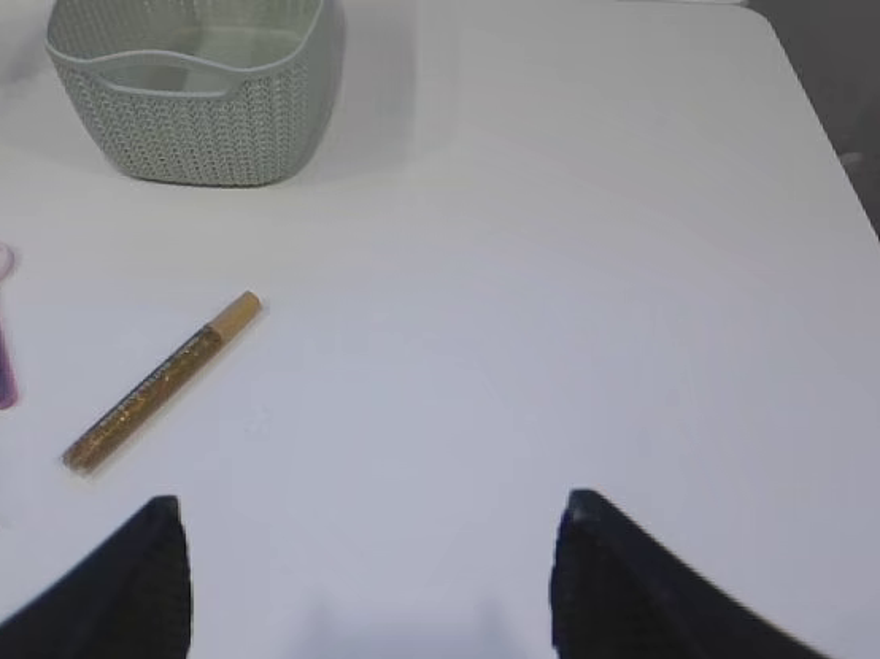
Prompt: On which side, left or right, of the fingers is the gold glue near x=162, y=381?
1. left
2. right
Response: 1. left

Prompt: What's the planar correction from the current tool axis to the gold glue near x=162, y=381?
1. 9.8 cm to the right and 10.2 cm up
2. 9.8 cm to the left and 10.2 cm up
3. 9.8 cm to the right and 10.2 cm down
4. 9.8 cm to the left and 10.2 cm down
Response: 4. 9.8 cm to the left and 10.2 cm down

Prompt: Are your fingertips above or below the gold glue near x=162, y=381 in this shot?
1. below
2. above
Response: 1. below

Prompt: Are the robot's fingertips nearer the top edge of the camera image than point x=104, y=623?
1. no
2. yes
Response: 2. yes

